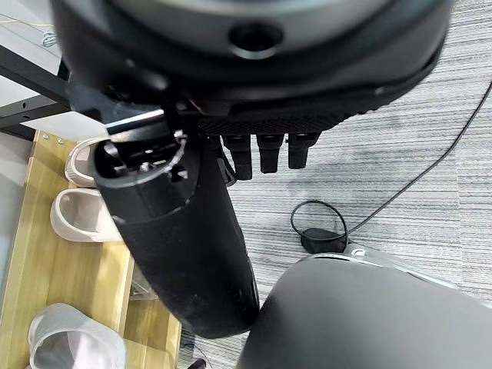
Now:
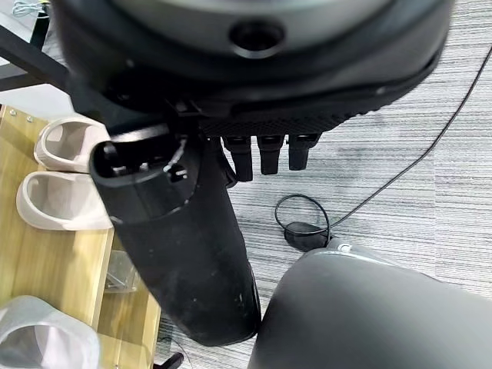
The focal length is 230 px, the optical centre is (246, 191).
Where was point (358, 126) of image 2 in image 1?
[373, 129]
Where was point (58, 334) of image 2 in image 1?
[88, 340]
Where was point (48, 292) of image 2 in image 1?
[79, 300]
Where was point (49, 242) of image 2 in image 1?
[80, 253]
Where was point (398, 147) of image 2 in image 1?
[417, 148]
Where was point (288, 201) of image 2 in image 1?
[304, 207]
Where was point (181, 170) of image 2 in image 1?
on the gripper
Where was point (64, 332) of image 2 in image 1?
[94, 338]
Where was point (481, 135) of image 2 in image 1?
out of view
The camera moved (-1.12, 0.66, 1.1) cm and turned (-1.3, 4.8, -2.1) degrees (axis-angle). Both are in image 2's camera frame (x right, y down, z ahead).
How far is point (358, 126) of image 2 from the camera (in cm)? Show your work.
Match in image 1: (373, 129)
Lens distortion: small
With the camera's turn undone = (373, 129) rotated by (1.3, -4.8, 2.1) degrees = (352, 130)
Disparity in x = 352 - 358 = -6 px, too small to triangulate
Estimated depth: about 58.8 cm
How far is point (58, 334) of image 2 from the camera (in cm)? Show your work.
Match in image 1: (88, 340)
Lens distortion: small
With the camera's turn undone = (88, 340) rotated by (1.3, -4.8, 2.1) degrees = (55, 336)
Disparity in x = 55 - 58 = -3 px, too small to triangulate
Estimated depth: about 35.0 cm
